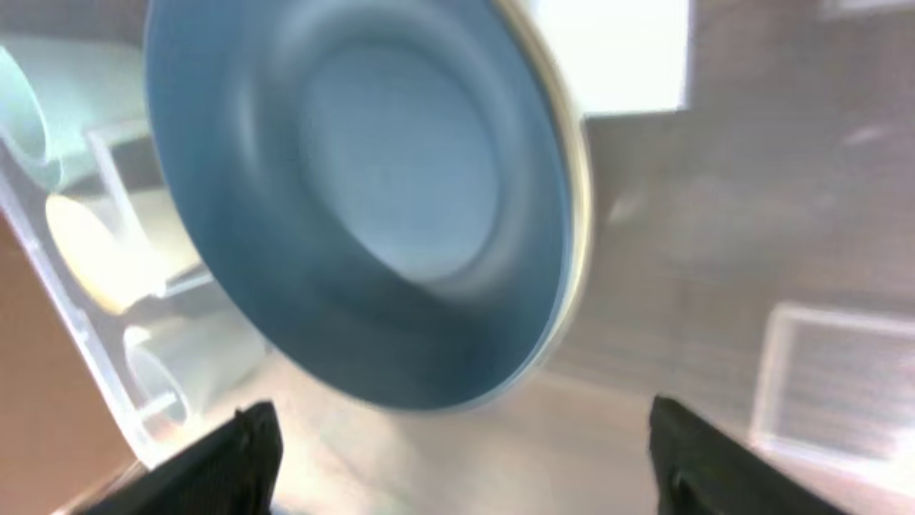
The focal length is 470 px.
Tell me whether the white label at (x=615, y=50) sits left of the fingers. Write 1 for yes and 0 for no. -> 0
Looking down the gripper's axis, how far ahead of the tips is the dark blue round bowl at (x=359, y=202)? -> 16.4 cm.
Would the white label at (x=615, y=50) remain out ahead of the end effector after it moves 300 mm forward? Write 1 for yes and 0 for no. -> 0
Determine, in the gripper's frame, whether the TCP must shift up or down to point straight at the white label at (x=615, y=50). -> Up.
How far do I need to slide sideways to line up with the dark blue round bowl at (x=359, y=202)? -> Left 5.1 cm.
